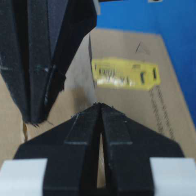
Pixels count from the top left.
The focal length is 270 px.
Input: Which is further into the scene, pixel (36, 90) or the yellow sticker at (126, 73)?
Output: the yellow sticker at (126, 73)
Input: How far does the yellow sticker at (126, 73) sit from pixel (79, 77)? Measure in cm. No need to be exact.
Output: around 4 centimeters
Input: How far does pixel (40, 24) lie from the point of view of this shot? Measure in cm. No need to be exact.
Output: around 11 centimeters
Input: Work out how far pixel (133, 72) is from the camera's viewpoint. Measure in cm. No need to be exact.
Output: around 23 centimeters
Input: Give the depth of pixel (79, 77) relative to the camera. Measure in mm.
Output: around 224 millimeters
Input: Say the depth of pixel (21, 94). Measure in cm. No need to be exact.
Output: around 12 centimeters
